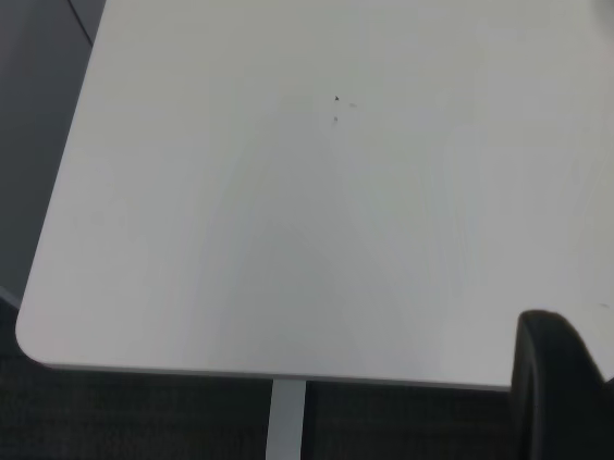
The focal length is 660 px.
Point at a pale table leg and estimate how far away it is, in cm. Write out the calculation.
Pixel: (286, 423)
Endpoints: (269, 418), (303, 421)
Size in the image = √((303 - 269)² + (421 - 418)²) = 34 px
Physical size ≈ 5.8 cm
Depth = focal length × physical size / size in the image = 660 × 5.8 / 34 = 112.6 cm
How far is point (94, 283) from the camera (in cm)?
49.0
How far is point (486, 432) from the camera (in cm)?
116.4
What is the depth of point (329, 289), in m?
0.488
